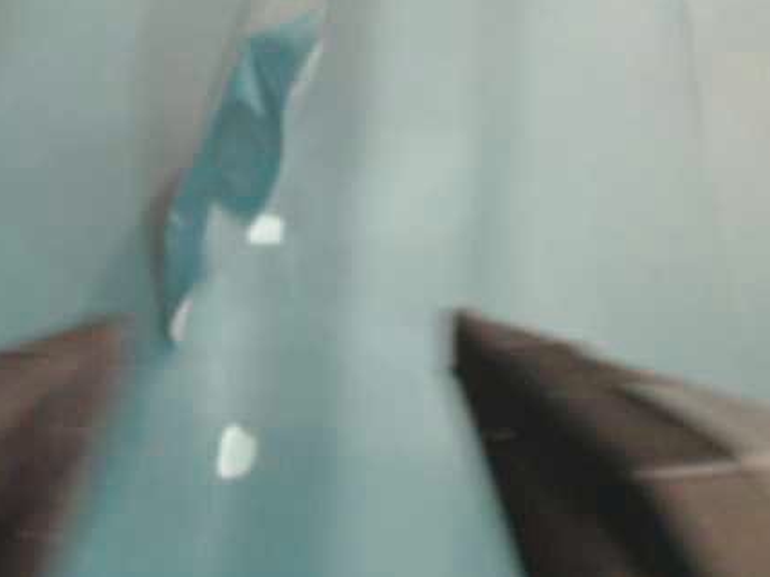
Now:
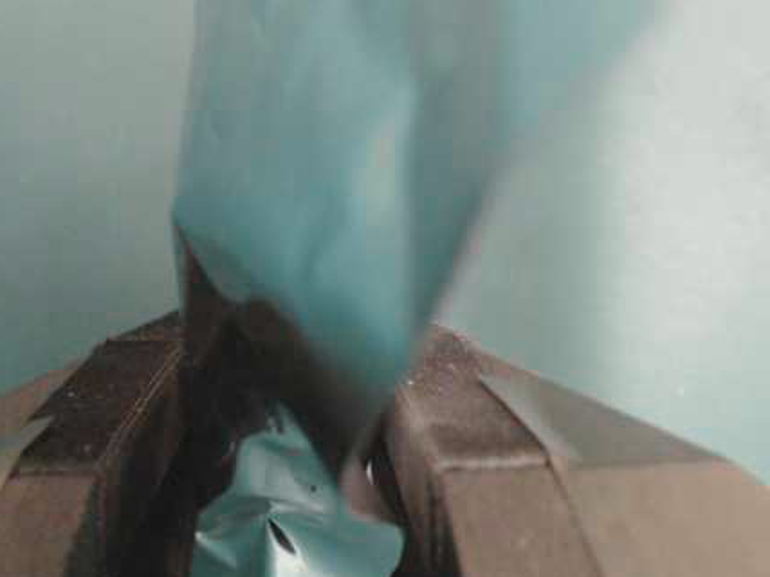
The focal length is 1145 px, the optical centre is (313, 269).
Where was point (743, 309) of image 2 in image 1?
[432, 221]
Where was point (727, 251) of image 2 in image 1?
[427, 198]
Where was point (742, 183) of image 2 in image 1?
[437, 171]
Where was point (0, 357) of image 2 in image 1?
[107, 207]
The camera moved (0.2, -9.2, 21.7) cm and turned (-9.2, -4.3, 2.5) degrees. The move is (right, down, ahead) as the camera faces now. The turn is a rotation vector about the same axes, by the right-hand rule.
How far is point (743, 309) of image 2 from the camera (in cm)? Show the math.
Same point in image 1: (432, 221)
Lens distortion: small
With the camera's turn undone = (432, 221) rotated by (9.2, 4.3, -2.5) degrees = (517, 25)
Disparity in y = 25 - 309 = -284 px
Pixels from centre = 25 - 269 = -244 px
Depth = (focal length * move down - pixels from centre * move ahead) / disparity = (1145 * (-9.2) - (-244) * 21.7) / (-284) = (-10534 - (-5294.8)) / (-284) = -5239.2 / (-284) = 18.4 cm
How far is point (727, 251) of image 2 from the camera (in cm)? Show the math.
Same point in image 1: (427, 198)
Lens distortion: small
With the camera's turn undone = (427, 198) rotated by (9.2, 4.3, -2.5) degrees = (511, 1)
Disparity in y = 1 - 251 = -250 px
Pixels from centre = 1 - 269 = -268 px
Depth = (focal length * move down - pixels from centre * move ahead) / disparity = (1145 * (-9.2) - (-268) * 21.7) / (-250) = (-10534 - (-5815.6)) / (-250) = -4718.4 / (-250) = 18.9 cm
